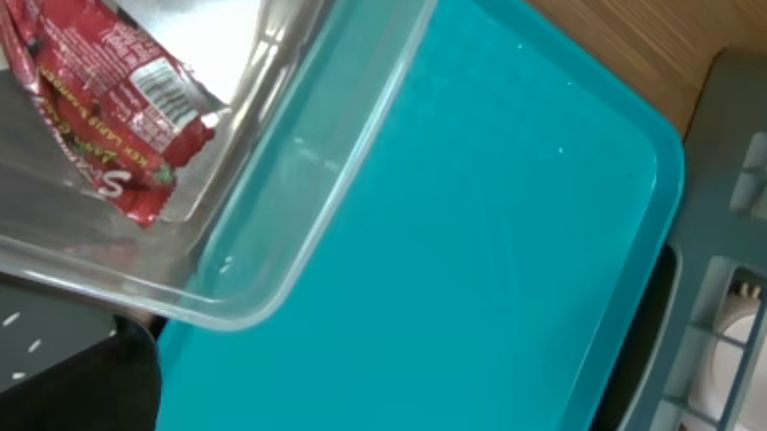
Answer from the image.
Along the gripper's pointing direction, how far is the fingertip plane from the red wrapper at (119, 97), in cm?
That'd be 17.2 centimetres.
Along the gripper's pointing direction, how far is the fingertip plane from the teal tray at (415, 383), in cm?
That'd be 21.2 centimetres.
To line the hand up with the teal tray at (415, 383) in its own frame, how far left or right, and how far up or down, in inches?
Shift 1.4 inches left and 9.0 inches down.
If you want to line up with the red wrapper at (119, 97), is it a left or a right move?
Easy: left.
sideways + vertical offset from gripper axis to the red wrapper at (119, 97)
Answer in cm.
Move 14.3 centimetres left and 2.9 centimetres down.
